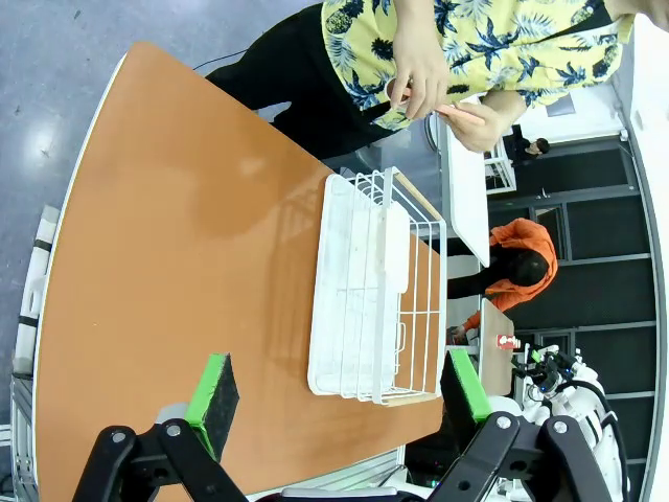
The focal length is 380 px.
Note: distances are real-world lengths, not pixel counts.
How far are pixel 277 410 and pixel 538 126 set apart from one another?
17.485ft

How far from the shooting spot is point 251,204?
559mm

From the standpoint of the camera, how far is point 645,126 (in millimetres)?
3409

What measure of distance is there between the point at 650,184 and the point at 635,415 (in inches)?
114.20

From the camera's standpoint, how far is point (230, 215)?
0.522 m

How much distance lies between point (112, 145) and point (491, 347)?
225.0cm

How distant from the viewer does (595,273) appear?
4.128 metres

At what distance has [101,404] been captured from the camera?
1.100ft

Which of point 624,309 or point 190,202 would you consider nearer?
point 190,202

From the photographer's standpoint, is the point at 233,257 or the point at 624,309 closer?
the point at 233,257

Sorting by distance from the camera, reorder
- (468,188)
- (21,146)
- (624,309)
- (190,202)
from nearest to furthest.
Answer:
(190,202)
(21,146)
(468,188)
(624,309)

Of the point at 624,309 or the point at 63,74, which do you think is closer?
the point at 63,74

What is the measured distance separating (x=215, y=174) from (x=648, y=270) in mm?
5230

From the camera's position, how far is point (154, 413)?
15.28 inches

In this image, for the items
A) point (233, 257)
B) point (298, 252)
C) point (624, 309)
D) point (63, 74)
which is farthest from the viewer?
point (624, 309)

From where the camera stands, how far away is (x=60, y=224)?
32.1 centimetres

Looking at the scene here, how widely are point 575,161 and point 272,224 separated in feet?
17.546

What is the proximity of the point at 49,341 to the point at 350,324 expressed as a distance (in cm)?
55.6

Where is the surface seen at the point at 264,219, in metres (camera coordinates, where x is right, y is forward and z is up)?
(-0.108, 0.582, 0.058)

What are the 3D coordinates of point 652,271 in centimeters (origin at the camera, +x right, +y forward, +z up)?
(406.2, 360.3, -18.8)

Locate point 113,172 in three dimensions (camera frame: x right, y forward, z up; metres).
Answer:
(-0.252, 0.376, 0.097)

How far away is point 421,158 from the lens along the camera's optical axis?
3192 mm

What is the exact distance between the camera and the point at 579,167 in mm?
4400
